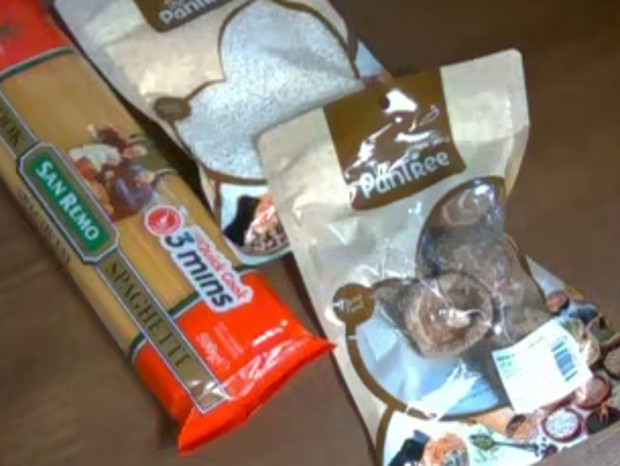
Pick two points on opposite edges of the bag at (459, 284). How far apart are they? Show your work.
Physical size ~ 22.4 cm
Opposite edges: (380, 90), (532, 463)
Apparent size = sqrt((532 - 380)**2 + (463 - 90)**2) = 403 px
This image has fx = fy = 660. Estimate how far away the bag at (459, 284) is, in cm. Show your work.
Depth = focal length * physical size / apparent size = 660 * 22.4 / 403 = 36.7 cm
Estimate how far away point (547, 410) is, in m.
0.366
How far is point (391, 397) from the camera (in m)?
0.365
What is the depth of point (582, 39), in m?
0.455
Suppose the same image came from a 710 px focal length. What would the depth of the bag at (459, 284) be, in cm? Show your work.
Depth = focal length * physical size / apparent size = 710 * 22.4 / 403 = 39.5 cm
